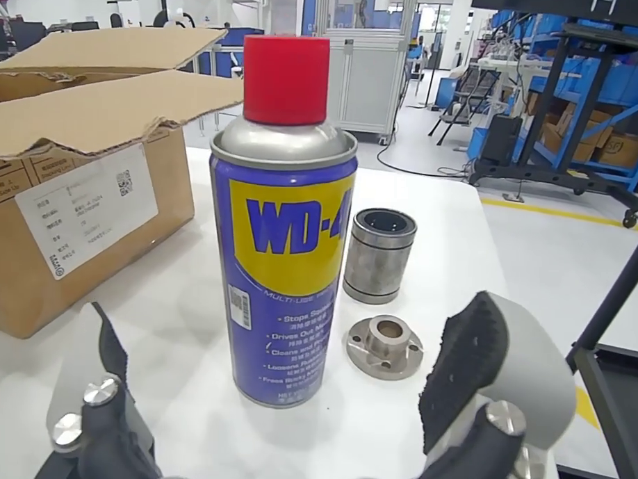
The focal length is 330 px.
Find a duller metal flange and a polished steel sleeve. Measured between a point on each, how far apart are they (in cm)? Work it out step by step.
Duller metal flange: at (385, 345), depth ≈ 23.0 cm
Polished steel sleeve: at (379, 253), depth ≈ 26.6 cm
Gap in the image plane ≈ 6.8 cm
Depth gap = 26.6 − 23.0 = 3.6 cm
Total distance = √(gap in the image plane² + depth gap²) = √(6.8² + 3.6²) = 7.7 cm
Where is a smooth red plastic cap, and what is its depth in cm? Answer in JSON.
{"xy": [288, 78], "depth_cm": 11.2}
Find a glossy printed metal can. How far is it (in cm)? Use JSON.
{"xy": [281, 265], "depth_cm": 14.6}
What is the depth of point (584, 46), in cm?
179.9
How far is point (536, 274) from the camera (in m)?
1.435
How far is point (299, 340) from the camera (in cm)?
17.9
